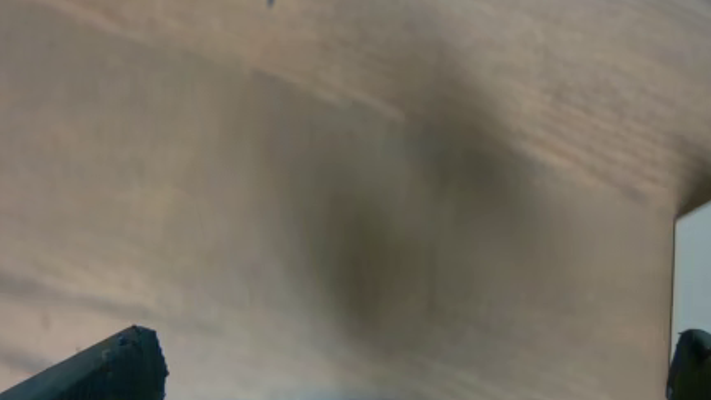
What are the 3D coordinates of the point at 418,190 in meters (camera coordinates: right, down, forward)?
(0.047, -0.007, 0.385)

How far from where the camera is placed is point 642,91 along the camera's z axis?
421mm

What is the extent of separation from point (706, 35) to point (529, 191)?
243 millimetres

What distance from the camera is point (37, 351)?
1.126ft

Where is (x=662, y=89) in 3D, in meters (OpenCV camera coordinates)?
(0.260, -0.093, 0.422)

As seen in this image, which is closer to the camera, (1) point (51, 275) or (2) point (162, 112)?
(1) point (51, 275)

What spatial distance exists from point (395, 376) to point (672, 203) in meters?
0.247

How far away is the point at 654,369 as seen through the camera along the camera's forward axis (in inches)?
13.67

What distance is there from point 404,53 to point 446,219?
143 millimetres

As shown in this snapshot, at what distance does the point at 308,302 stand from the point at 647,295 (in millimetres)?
237

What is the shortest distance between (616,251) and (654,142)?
4.03 inches

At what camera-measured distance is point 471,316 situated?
35.7 cm

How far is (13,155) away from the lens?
383 millimetres

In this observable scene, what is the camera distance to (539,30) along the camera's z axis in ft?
1.436

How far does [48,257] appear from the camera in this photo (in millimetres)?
361

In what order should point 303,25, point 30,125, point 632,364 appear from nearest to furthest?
point 632,364 < point 30,125 < point 303,25

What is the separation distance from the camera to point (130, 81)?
1.333 feet

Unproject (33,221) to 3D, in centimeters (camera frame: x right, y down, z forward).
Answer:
(-20.7, 1.3, 36.9)

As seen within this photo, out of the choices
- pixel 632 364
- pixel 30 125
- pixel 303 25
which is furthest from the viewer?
pixel 303 25

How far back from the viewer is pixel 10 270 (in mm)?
358

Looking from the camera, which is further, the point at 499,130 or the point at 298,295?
the point at 499,130

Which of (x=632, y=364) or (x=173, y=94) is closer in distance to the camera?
(x=632, y=364)

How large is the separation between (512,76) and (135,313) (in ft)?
1.056
